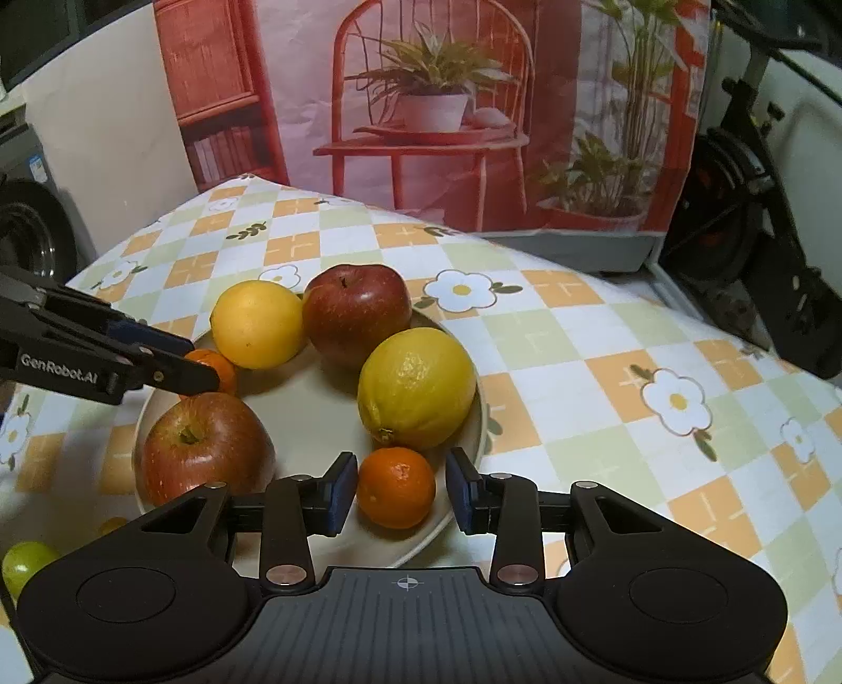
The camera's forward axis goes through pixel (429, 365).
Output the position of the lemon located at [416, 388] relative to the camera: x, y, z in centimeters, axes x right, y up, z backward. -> 0.6, -0.8, -16.5
